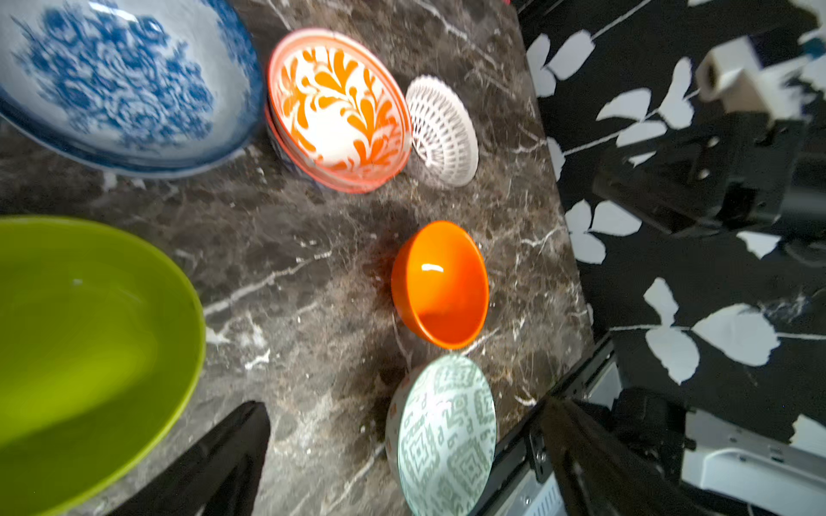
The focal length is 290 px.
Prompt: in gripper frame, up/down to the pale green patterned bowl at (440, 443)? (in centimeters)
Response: Down 19.7 cm

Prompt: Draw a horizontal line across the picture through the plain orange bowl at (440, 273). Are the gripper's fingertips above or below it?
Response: Below

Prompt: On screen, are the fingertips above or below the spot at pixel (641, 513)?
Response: Above

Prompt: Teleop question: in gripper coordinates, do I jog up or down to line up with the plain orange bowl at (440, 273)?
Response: Down

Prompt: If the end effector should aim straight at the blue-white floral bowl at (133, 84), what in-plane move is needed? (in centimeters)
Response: Left 16.1 cm and up 9.3 cm

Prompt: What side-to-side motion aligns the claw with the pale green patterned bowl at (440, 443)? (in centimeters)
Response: Right 3.4 cm

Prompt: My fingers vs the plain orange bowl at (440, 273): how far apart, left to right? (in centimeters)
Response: Right 3.8 cm

